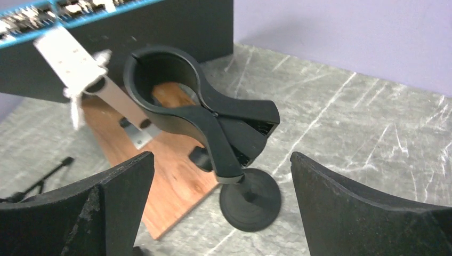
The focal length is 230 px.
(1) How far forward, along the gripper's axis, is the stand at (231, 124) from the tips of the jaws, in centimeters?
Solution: 1.2cm
